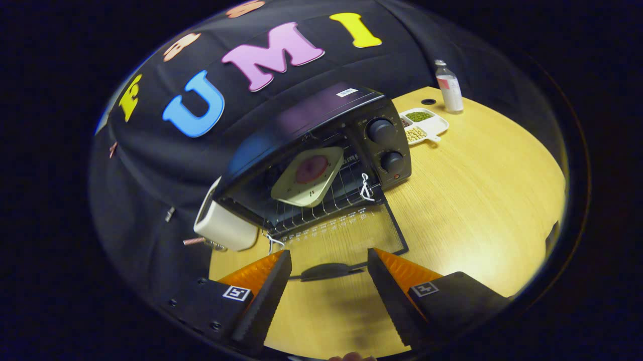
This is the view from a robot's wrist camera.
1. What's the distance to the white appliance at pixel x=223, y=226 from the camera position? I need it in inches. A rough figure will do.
The camera is 13 in from the white appliance at pixel x=223, y=226.
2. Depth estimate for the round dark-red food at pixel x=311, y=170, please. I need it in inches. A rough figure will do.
Close to 13 in.
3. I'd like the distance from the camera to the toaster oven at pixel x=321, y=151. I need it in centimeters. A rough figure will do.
Roughly 35 cm from the viewpoint.
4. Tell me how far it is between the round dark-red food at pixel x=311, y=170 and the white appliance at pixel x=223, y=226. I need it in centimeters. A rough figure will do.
It's about 26 cm.
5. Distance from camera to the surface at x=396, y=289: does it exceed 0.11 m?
Nope
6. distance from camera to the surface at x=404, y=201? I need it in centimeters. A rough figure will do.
It's roughly 27 cm from the lens.
